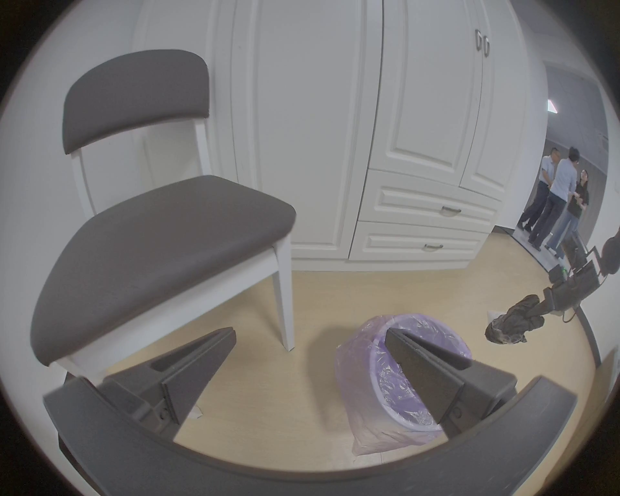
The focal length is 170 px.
Query: Can you tell me whether point (x=392, y=222) or point (x=339, y=184) is closer to the camera?
Result: point (x=339, y=184)
Query: Which is farther from the spot the photo was taken from, point (x=278, y=131) or point (x=301, y=301)?
Result: point (x=301, y=301)
Query: Of point (x=435, y=155) and point (x=362, y=107), which lies nearer to the camera?
Result: point (x=362, y=107)
Query: What's the z-distance of point (x=184, y=335) from the camera, in m? Round it.
Result: 0.45
